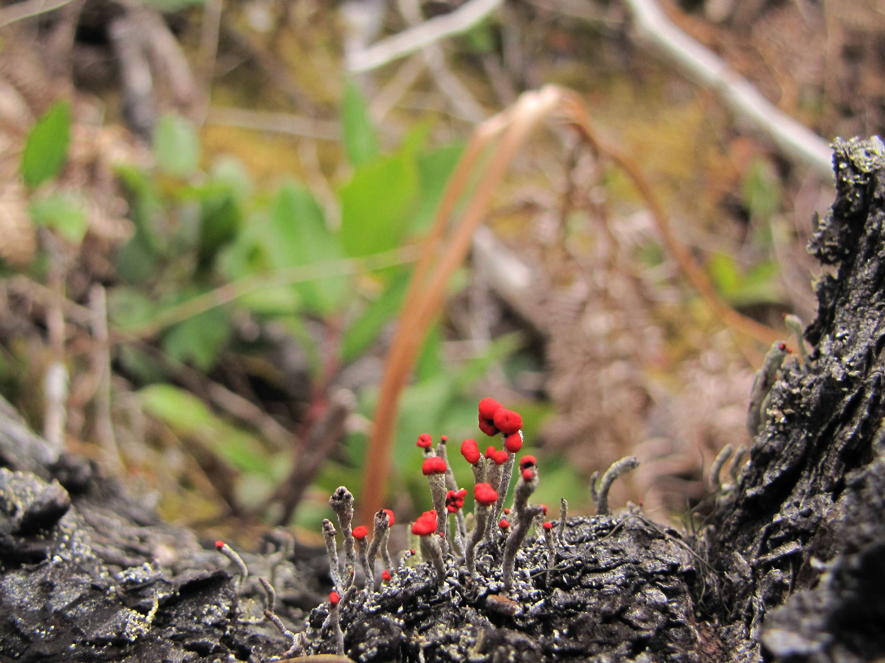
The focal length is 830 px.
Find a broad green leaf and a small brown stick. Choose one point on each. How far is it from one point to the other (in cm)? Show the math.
Broad green leaf: at (305, 244), depth ≈ 22.7 cm
Small brown stick: at (102, 378), depth ≈ 21.9 cm
Difference across the image ≈ 6.4 cm
Depth difference = 22.7 - 21.9 = 0.8 cm
Total distance = sqrt(difference across the image^2 + depth difference^2) = sqrt(6.4^2 + 0.8^2) = 6.4 cm
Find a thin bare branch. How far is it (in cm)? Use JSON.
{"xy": [56, 0], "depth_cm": 27.9}
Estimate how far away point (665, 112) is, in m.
0.326
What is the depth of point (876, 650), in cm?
8.4
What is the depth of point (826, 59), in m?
0.276
